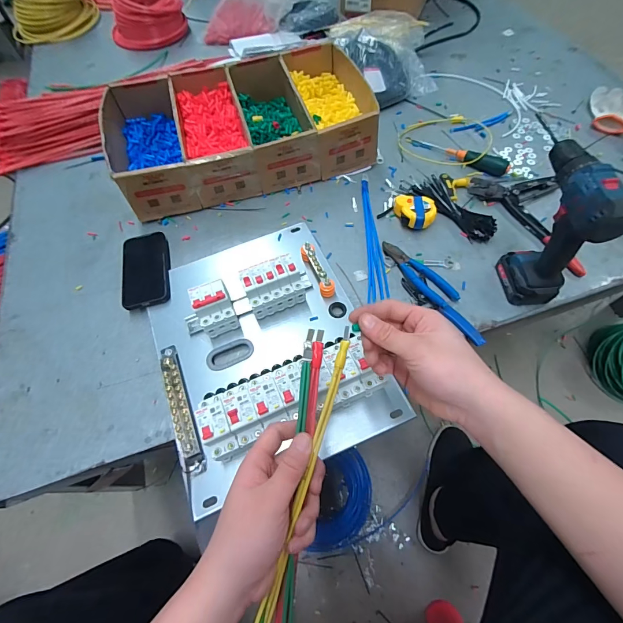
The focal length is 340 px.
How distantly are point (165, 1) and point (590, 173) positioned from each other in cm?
136.8

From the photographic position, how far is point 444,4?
1163 millimetres

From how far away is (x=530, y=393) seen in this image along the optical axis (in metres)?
0.97

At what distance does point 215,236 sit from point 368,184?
1.122 ft

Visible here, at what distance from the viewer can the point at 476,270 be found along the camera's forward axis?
61.7cm

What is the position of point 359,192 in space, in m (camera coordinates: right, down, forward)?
(0.102, -0.254, 0.731)

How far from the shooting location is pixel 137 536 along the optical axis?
31.93 inches

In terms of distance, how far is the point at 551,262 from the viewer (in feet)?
1.69

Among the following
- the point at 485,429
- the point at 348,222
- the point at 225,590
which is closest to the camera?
the point at 225,590

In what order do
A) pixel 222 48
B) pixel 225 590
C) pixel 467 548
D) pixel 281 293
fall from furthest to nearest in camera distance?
pixel 222 48, pixel 467 548, pixel 281 293, pixel 225 590

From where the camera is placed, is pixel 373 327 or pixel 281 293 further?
pixel 281 293

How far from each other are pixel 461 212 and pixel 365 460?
631 mm

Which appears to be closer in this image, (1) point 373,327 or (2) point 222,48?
(1) point 373,327

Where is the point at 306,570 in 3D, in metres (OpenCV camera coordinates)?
(-0.012, 0.588, 0.779)

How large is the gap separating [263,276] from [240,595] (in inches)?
15.17

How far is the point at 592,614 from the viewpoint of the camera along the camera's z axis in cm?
32.3

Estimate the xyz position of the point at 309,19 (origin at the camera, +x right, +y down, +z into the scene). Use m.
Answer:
(-0.006, -0.924, 1.086)

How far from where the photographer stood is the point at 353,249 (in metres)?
0.66

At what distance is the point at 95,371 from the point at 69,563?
552 millimetres

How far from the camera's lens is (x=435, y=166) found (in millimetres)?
772

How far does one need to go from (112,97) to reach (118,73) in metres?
0.48

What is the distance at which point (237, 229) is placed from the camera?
711 mm
